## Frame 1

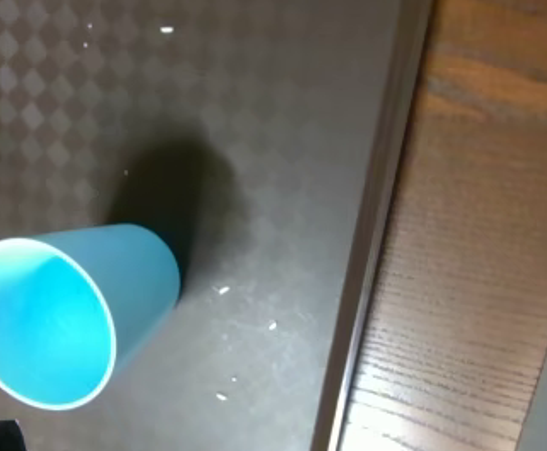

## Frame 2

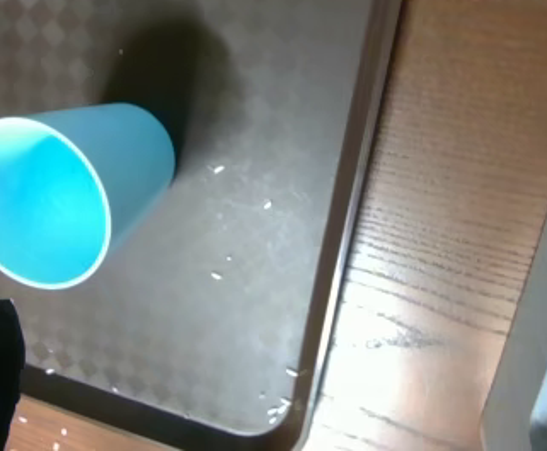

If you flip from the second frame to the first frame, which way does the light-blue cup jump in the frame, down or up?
Down

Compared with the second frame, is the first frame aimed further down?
No

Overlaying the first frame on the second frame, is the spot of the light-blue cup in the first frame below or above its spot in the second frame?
Below

